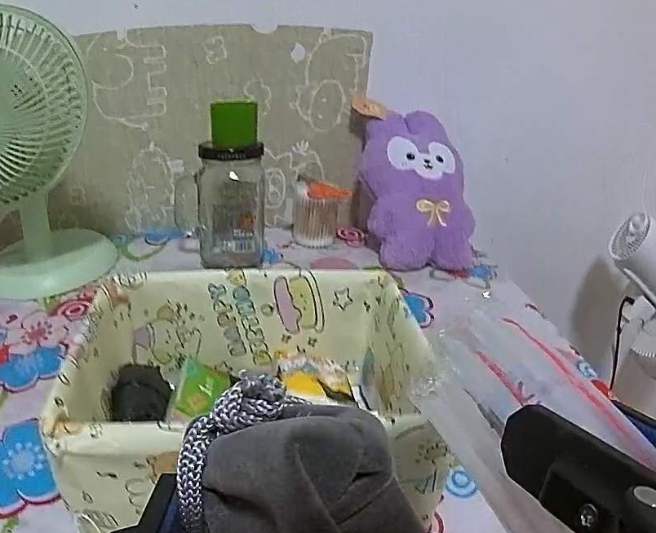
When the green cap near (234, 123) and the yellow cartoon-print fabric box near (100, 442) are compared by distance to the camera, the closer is the yellow cartoon-print fabric box.
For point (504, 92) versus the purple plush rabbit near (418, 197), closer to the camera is the purple plush rabbit near (418, 197).
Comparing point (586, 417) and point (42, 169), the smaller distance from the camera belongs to point (586, 417).
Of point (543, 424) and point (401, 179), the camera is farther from point (401, 179).
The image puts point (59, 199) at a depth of 25 inches.
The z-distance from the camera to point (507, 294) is 22 inches.
